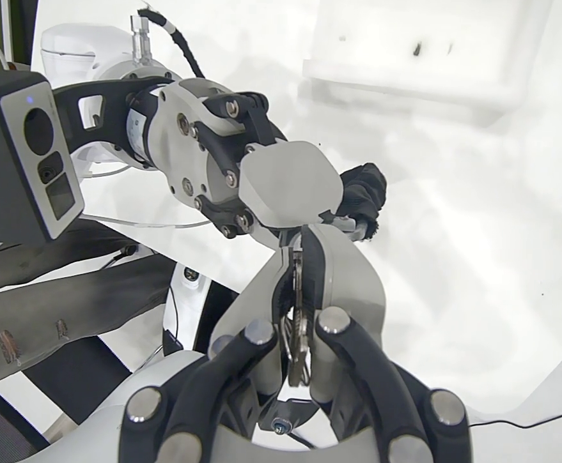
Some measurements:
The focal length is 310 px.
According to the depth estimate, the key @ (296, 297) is 11 centimeters from the camera.
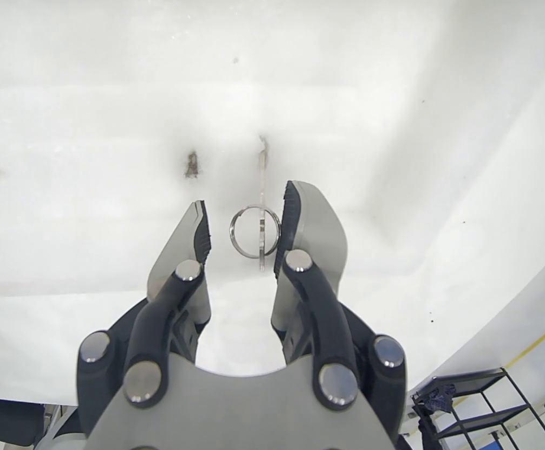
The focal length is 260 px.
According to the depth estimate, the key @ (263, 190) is 16 centimeters from the camera.
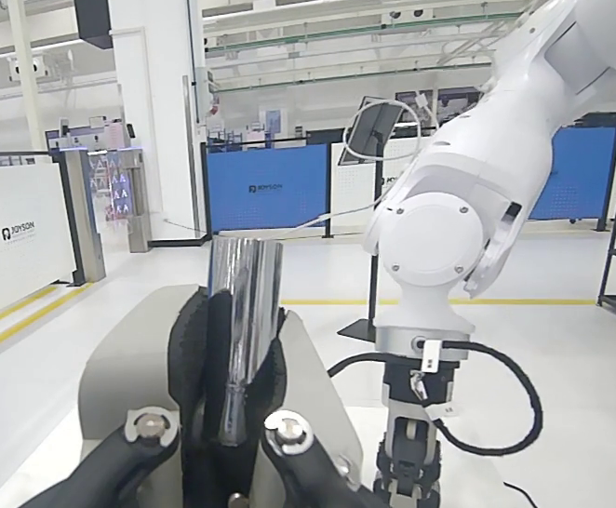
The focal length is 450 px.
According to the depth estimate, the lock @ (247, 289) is 11 centimeters from the camera.
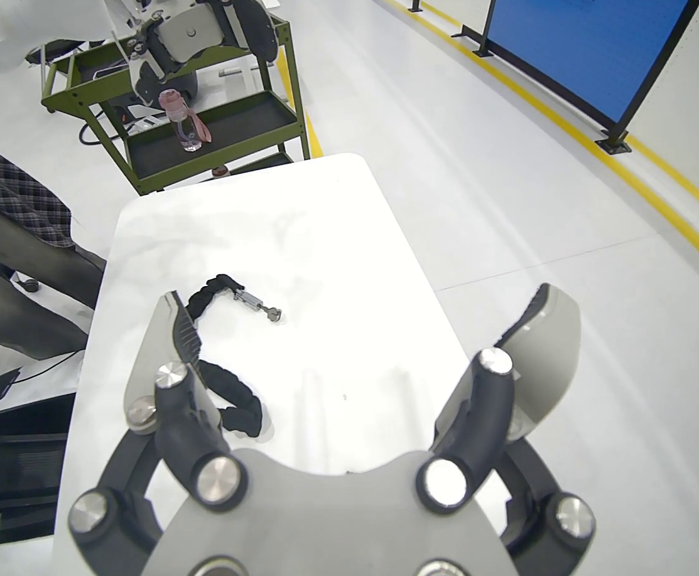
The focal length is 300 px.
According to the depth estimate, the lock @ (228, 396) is 43 centimeters from the camera.
